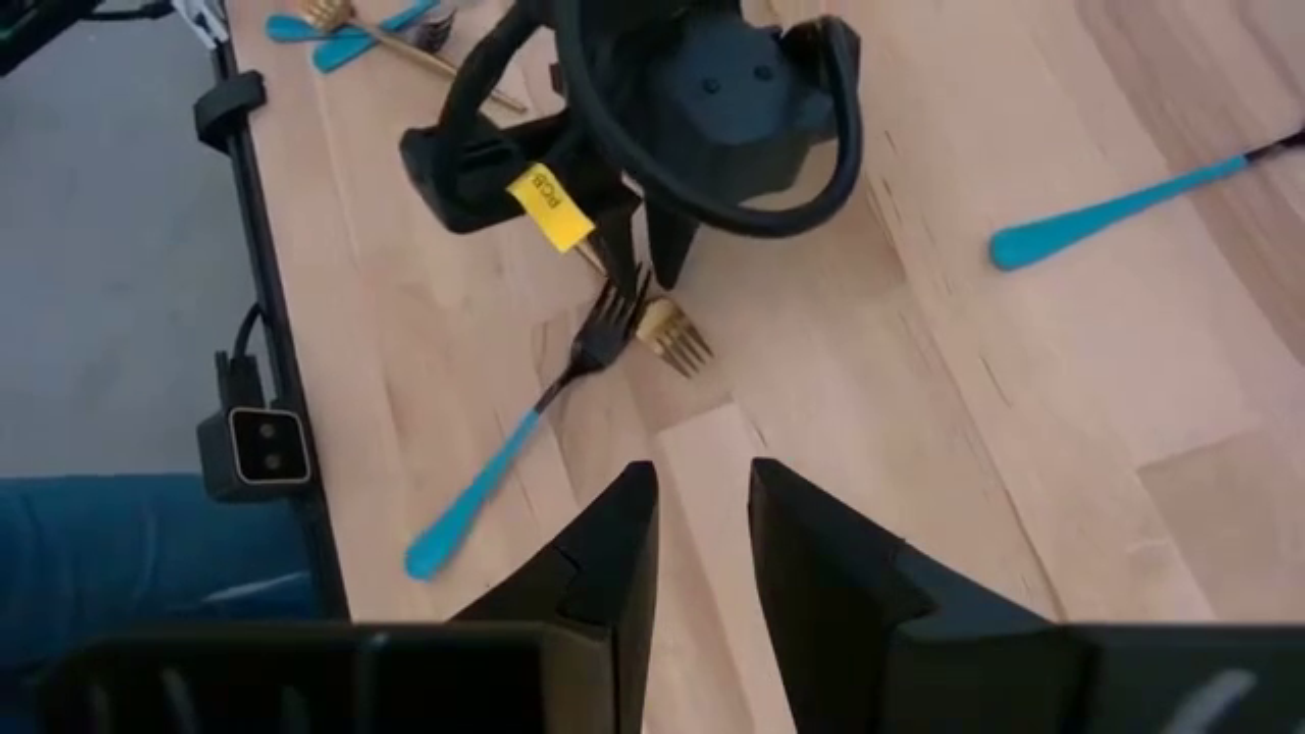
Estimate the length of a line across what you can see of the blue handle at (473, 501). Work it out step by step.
Physical size ≈ 9.0 cm
Edges: (411, 573), (520, 449)
Size in the image = √((520 - 411)² + (573 - 449)²) = 165 px
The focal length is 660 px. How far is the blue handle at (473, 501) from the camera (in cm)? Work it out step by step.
Distance = focal length × physical size / size in the image = 660 × 9.0 / 165 = 36.0 cm
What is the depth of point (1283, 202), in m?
0.257
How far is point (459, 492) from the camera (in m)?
0.349
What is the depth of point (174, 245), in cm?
122.7
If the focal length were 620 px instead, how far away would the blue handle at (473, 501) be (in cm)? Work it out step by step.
Distance = focal length × physical size / size in the image = 620 × 9.0 / 165 = 33.8 cm
